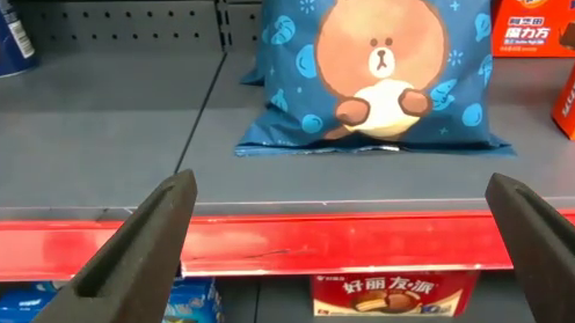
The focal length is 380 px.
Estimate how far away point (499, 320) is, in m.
0.632
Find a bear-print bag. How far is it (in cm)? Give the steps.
Pixel: (377, 63)
Endpoints: (264, 71), (492, 69)
Size in pixels = √((492 - 264)² + (71 - 69)²) = 228 px
Physical size ≈ 16.3 cm
Depth = focal length · physical size / size in pixels = 380 · 16.3 / 228 = 27.2 cm
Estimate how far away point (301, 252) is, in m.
0.253
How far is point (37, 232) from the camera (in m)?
0.247
